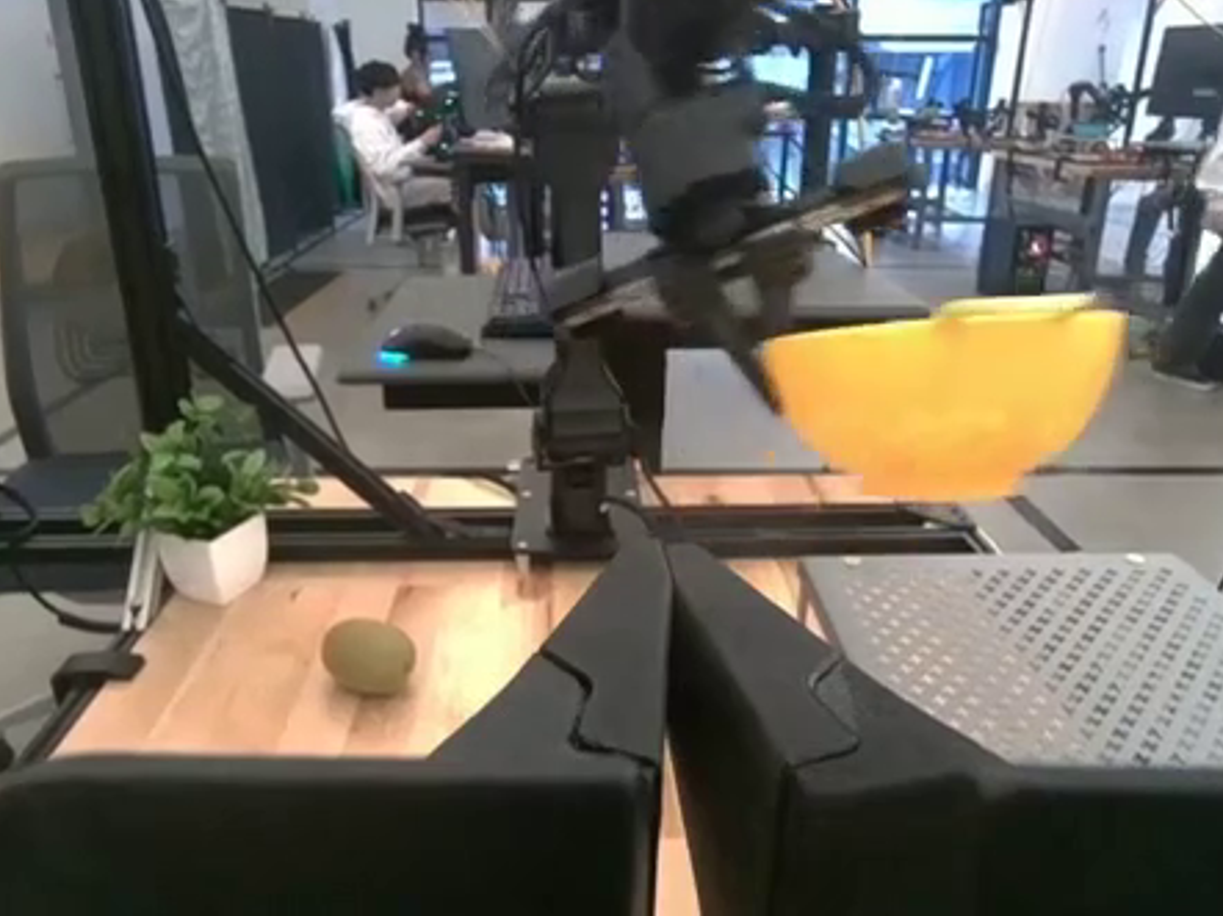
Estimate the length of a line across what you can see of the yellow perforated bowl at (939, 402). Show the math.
Physical span ≈ 12.5 cm
Edges: (784, 409), (1104, 393)
Span in the image = √((1104 - 784)² + (409 - 393)²) = 320 px
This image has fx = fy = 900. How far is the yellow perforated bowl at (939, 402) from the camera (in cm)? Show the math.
Distance from the camera = focal length · physical span / span in the image = 900 · 12.5 / 320 = 35.2 cm
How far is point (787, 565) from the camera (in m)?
0.840
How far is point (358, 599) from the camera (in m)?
0.789
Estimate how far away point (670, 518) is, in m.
0.898
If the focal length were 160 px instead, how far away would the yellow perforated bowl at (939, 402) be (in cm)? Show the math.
Distance from the camera = focal length · physical span / span in the image = 160 · 12.5 / 320 = 6.2 cm
